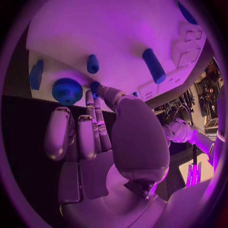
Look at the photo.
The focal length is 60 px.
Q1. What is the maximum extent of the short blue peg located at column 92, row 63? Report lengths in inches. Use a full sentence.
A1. The actual length of the short blue peg located at column 92, row 63 is close to 0.8 in.

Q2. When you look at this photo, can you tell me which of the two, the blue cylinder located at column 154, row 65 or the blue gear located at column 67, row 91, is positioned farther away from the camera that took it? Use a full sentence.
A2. Of the blue cylinder located at column 154, row 65 and the blue gear located at column 67, row 91, the one sitting further away is the blue gear.

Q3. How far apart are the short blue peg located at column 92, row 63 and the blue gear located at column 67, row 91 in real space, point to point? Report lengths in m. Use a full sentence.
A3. Between the short blue peg located at column 92, row 63 and the blue gear located at column 67, row 91, the distance is 0.067 m.

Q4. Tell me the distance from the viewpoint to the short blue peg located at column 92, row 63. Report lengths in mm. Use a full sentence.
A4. From the viewpoint of this photo, the short blue peg located at column 92, row 63 is 58 mm away.

